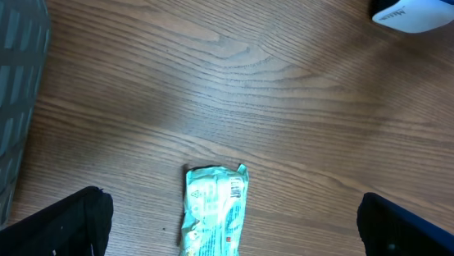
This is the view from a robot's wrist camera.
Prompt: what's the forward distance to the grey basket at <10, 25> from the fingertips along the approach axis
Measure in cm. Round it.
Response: 9

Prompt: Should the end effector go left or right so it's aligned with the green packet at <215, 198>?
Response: left

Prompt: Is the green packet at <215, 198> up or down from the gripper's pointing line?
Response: down

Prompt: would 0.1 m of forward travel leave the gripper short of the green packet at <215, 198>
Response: yes

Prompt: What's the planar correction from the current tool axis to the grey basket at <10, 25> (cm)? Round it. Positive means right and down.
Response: [-13, -5]

